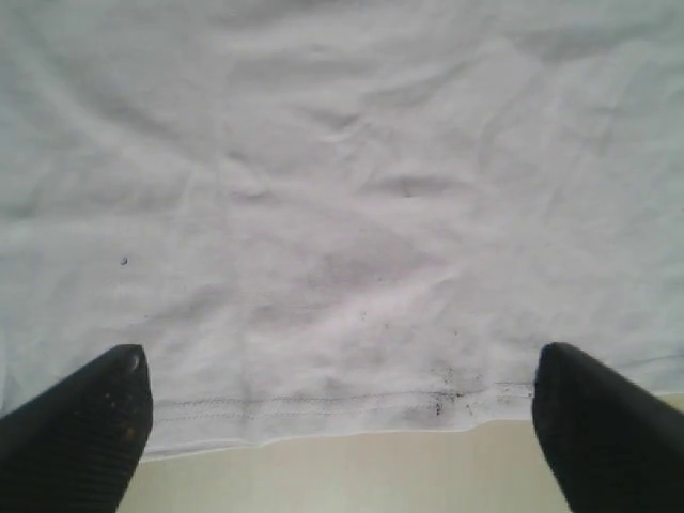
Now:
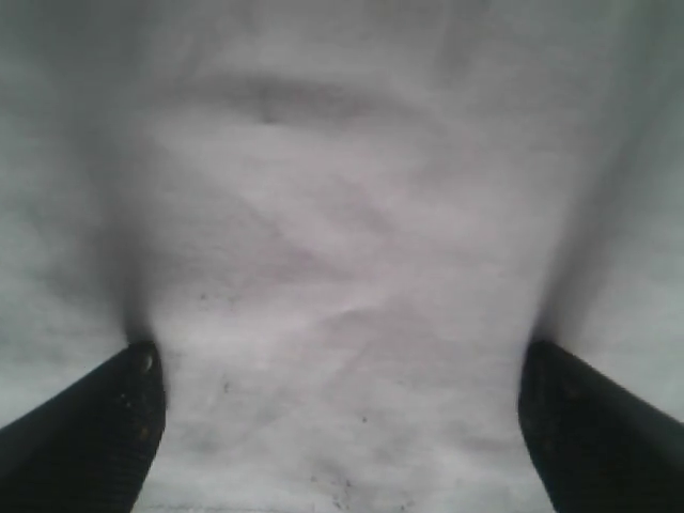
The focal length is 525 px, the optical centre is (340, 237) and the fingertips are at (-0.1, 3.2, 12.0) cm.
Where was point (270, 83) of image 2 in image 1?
[409, 179]
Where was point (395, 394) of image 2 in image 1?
[470, 318]
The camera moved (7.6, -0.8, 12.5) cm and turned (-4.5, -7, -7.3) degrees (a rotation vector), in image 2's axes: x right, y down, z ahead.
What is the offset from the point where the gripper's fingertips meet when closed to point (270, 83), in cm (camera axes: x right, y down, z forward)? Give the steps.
In image 1: (409, 179)
Lens distortion: small
With the camera's turn undone = (409, 179) rotated by (4.5, 7, 7.3) degrees = (487, 149)
Parallax in x = 487 - 270 = 217 px
Pixels from centre = 487 - 340 = 147 px
Depth = (focal length * move right - pixels from centre * move ahead) / parallax = (525 * 7.6 - 147 * 12.5) / 217 = (3990 - 1837.5) / 217 = 2152.5 / 217 = 9.9 cm
Right of the camera = (x - centre x) * depth / focal length = (270 - 340) * 9.9 / 525 = -1.3 cm
Down from the camera = (y - centre y) * depth / focal length = (83 - 237) * 9.9 / 525 = -2.9 cm
Offset = (right, down, depth) - fingertips = (-1.3, -2.9, 9.9) - (-0.1, 3.2, 12.0) = (-1.2, -6.1, -2.1) cm
Between the fingers? no
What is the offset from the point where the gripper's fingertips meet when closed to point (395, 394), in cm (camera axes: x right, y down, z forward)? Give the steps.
In image 1: (470, 318)
Lens distortion: small
With the camera's turn undone = (470, 318) rotated by (4.5, 7, 7.3) degrees = (529, 299)
Parallax in x = 529 - 395 = 134 px
Pixels from centre = 529 - 340 = 189 px
Depth = (focal length * move right - pixels from centre * move ahead) / parallax = (525 * 7.6 - 189 * 12.5) / 134 = (3990 - 2362.5) / 134 = 1627.5 / 134 = 12.1 cm
Right of the camera = (x - centre x) * depth / focal length = (395 - 340) * 12.1 / 525 = 1.3 cm
Down from the camera = (y - centre y) * depth / focal length = (394 - 237) * 12.1 / 525 = 3.6 cm
Offset = (right, down, depth) - fingertips = (1.3, 3.6, 12.1) - (-0.1, 3.2, 12.0) = (1.4, 0.4, 0.1) cm
Between the fingers? yes
